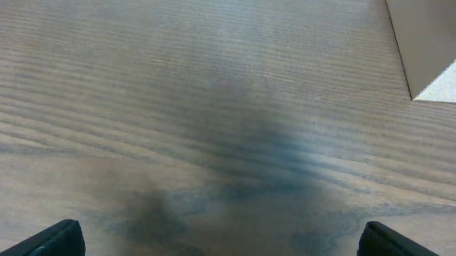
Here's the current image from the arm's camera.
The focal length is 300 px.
Looking through the camera, the box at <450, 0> is about 180 mm away.
Lining the jaws up with the box requires a translation of 140 mm right and 64 mm up.
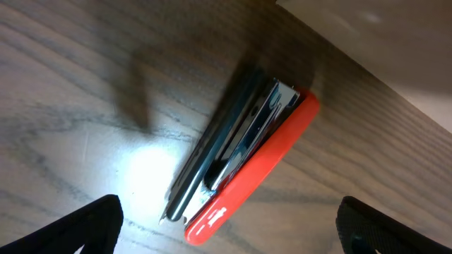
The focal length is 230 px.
Looking through the camera, the red stapler is about 112 mm away.
Lining the jaws up with the red stapler requires a translation of 10 mm right and 17 mm up.
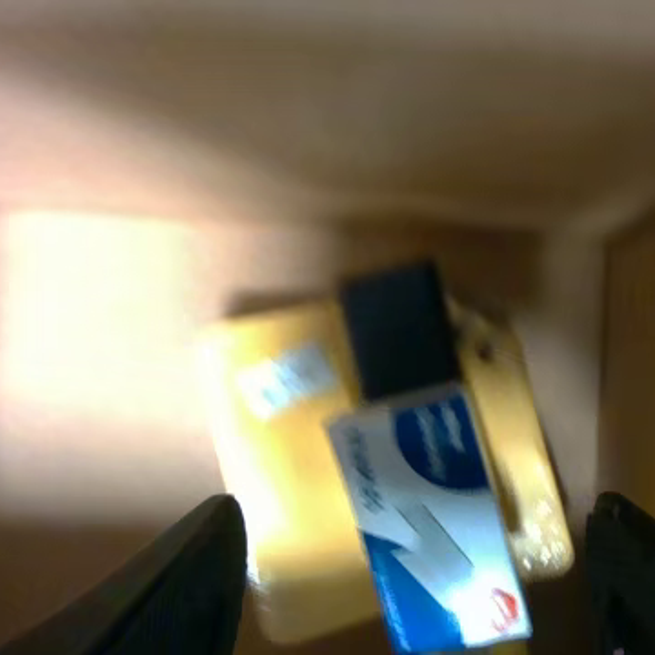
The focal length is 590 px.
Looking through the camera, the box at <410, 453> is about 116 mm away.
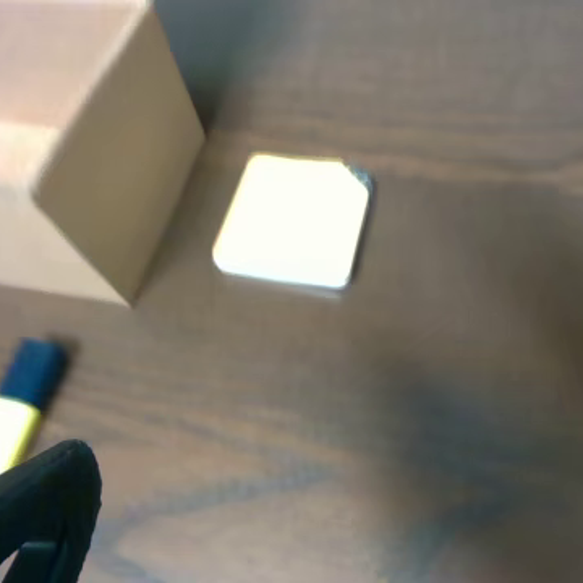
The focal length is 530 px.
Looking through the camera, the box at <36, 211> is about 220 mm away.
